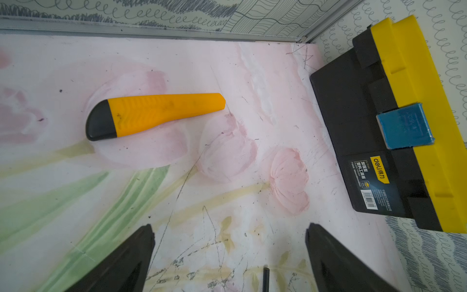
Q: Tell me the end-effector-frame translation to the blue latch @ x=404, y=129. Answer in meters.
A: The hand-frame displacement from the fingertips to the blue latch @ x=404, y=129 is 0.303 m to the right, 0.021 m down and 0.200 m forward.
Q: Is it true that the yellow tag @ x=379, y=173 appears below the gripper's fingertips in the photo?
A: Nope.
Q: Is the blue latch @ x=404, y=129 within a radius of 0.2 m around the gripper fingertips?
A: nope
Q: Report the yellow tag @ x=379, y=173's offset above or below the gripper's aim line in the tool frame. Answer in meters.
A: For the arm to point straight at the yellow tag @ x=379, y=173, its up/down shift in gripper coordinates is 0.117 m down.
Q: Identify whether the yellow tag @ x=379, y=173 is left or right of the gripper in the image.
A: Should be right.
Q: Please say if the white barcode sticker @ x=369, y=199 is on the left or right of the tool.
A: Right, no doubt.
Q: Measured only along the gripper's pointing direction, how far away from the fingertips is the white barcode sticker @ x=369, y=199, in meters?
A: Approximately 0.204 m.
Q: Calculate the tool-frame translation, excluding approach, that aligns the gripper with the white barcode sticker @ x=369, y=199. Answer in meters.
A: Move the gripper 0.306 m to the right and 0.180 m down.
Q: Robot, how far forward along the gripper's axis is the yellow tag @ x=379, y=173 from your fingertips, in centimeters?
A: 21.0 cm.
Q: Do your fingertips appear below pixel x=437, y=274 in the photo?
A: Nope.
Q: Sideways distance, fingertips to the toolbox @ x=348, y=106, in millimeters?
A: 257 mm to the right, more or less.
